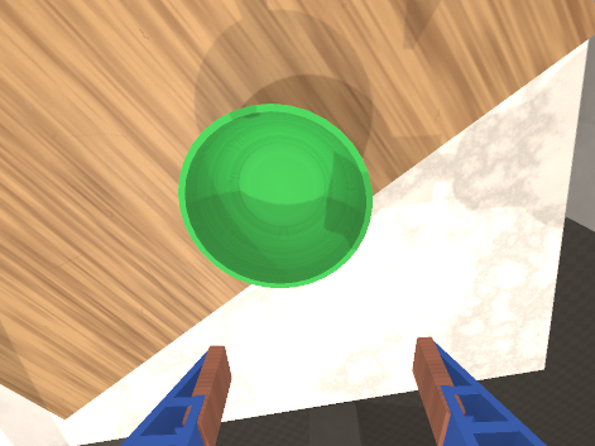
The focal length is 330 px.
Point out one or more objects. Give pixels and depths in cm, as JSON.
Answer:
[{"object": "bowl", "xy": [276, 196], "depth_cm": 19.2}]

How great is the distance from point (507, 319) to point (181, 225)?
235 millimetres

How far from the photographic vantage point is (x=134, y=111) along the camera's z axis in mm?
181

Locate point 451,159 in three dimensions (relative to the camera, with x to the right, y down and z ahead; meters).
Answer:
(0.088, -0.035, 0.185)

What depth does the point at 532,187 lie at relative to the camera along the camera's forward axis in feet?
0.619

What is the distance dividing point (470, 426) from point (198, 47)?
0.186 metres

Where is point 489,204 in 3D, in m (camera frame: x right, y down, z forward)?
(0.117, -0.011, 0.194)

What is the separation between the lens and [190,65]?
0.563 ft

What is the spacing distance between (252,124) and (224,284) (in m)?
0.110

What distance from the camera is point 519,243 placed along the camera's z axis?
0.203 meters

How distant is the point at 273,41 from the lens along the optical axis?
166 mm

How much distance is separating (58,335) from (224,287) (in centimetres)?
13.0

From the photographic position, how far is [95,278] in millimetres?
222

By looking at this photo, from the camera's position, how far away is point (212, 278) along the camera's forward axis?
220 mm

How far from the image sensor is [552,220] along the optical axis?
196mm
